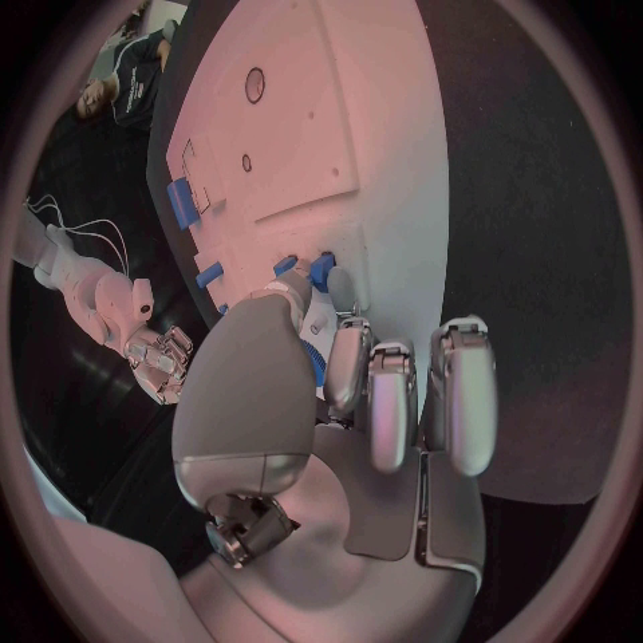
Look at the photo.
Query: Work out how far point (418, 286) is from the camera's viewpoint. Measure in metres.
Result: 0.109 meters
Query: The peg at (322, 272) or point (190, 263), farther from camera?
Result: point (190, 263)
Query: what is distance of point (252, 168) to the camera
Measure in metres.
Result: 0.123 meters
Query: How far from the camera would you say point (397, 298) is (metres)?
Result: 0.123 meters
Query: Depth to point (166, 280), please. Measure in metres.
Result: 0.740 meters
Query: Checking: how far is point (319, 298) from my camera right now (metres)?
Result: 0.160 meters
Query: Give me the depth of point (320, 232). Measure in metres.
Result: 0.122 meters
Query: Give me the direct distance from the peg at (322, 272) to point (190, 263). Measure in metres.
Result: 0.400 meters
